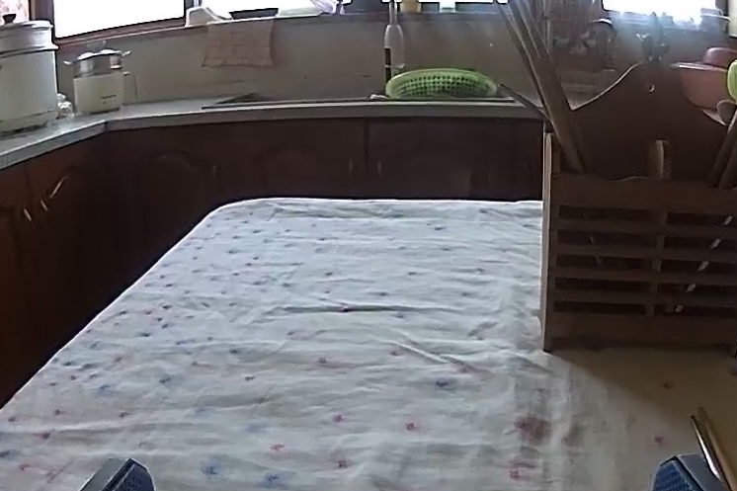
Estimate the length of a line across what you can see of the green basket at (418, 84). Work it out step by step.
Real size ≈ 28.4 cm
Edge pixels: (387, 83), (497, 83)
Size in the image = 497 - 387 = 110 px
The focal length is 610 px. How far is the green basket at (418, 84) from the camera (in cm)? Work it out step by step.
Depth = focal length * real size / size in the image = 610 * 28.4 / 110 = 157.5 cm
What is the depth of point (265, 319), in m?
0.429
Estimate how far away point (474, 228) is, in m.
0.618
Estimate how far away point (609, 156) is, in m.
0.388
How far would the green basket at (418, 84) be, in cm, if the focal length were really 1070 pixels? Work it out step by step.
Depth = focal length * real size / size in the image = 1070 * 28.4 / 110 = 276.3 cm
